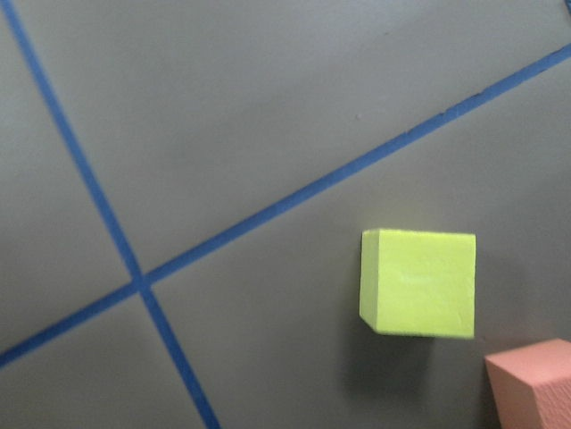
Operator: Is the spot at (549, 161) in excess of 20 inches from the lens?
Robot: no
Operator: Is the separation between the spot at (425, 187) and the camera under 30 inches?
Robot: yes
Operator: Does the spot at (28, 415) sit beyond the 30 inches mark from the camera?
Robot: no
Operator: Find the real distance, not the image one, between the spot at (28, 415) and the spot at (549, 161). Use inches. Reply in plain English.
Robot: The distance is about 17.4 inches.
